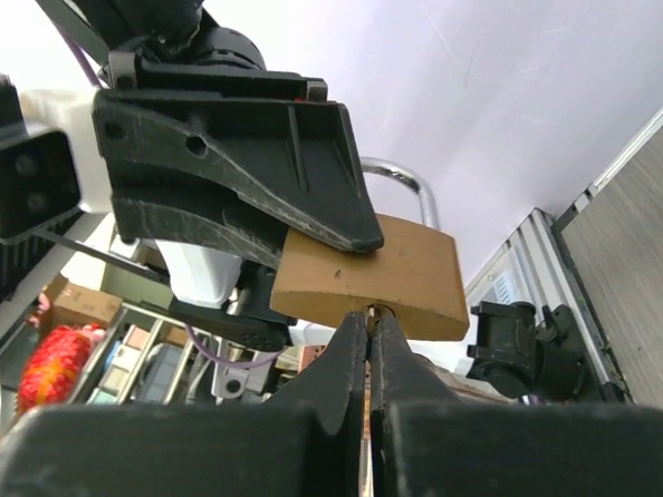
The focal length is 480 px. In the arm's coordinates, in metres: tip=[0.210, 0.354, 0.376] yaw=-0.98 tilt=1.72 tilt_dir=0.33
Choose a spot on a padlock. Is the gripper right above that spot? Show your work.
Padlock: pixel (405, 279)
Going straight down, the gripper lands: right of the image
Gap right in the image ≈ 0.009 m, ignoring height (the point only appears left of the landing spot because of the viewpoint)
Gap up in the image ≈ 0.018 m
Image right, in the arm's axes = (cos(yaw), sin(yaw)) = (cos(-0.98), sin(-0.98)) = (0.557, -0.830)
Image up, in the arm's axes = (-sin(yaw), cos(yaw)) = (0.830, 0.557)
Move = gap right × image right + gap up × image up = 0.009 × (0.557, -0.830) + 0.018 × (0.830, 0.557) = (0.020, 0.003) m
New position = tip + move = (0.210, 0.354) + (0.020, 0.003) = (0.230, 0.357) m
Length of the move = √(0.020² + 0.003²) = 0.02022 m
Lined up (within 0.02 m)? 0.02022 ≥ 0.02, so no
